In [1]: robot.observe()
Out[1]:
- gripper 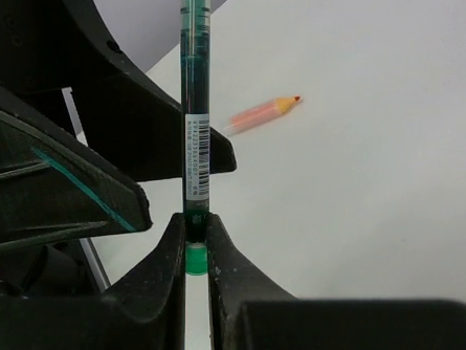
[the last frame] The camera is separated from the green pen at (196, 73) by 5.2 inches.
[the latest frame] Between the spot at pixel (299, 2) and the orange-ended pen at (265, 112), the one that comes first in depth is the orange-ended pen at (265, 112).
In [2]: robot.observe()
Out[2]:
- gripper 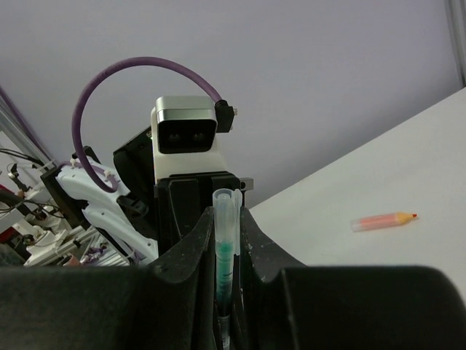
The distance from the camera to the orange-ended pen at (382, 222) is 18.7 inches.
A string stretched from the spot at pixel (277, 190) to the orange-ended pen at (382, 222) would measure 14.0 inches.
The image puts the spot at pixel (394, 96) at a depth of 29.1 inches.
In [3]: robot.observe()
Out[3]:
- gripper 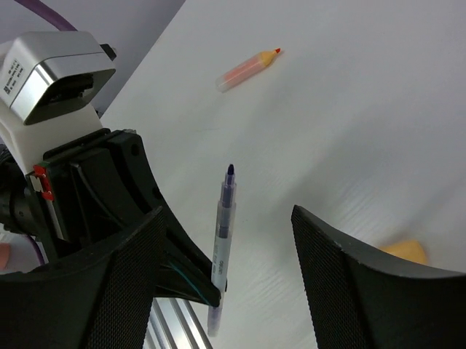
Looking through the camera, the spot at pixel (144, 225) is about 4.6 inches away.
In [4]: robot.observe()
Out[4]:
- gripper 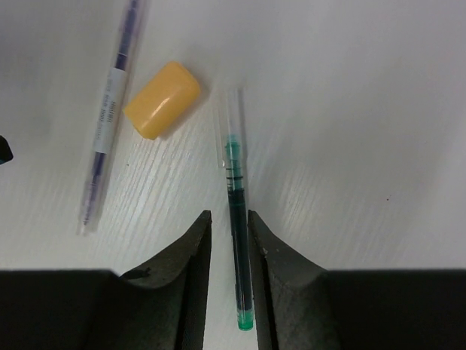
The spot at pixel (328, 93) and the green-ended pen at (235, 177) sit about 2.8 inches from each other.
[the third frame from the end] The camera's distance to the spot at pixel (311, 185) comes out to 27.3 inches.
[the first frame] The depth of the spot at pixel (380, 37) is 19.5 inches.
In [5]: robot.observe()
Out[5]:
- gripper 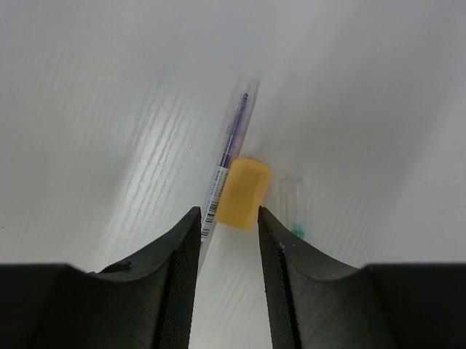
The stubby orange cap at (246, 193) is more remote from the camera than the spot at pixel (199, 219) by 1.1 inches.
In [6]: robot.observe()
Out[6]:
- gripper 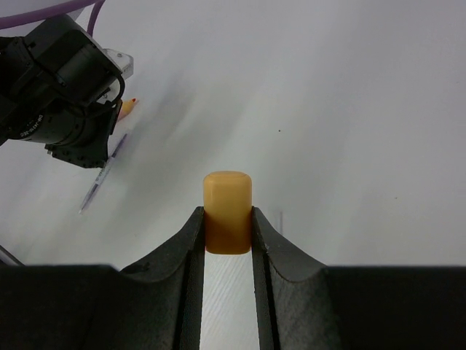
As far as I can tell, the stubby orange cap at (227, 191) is 5.2 inches from the camera.
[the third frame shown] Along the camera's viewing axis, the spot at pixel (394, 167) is 10.6 inches out.
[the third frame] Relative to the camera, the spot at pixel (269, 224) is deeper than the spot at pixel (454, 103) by 2.7 inches.
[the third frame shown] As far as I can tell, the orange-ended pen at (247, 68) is 15.4 inches from the camera.
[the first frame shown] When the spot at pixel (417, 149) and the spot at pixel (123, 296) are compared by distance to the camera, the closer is the spot at pixel (123, 296).
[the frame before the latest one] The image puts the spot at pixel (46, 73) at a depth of 6.8 inches.
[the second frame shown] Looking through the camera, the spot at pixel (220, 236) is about 5.6 inches away.
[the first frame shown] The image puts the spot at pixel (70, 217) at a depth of 4.8 inches.
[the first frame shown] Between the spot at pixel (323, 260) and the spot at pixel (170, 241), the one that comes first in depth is the spot at pixel (170, 241).
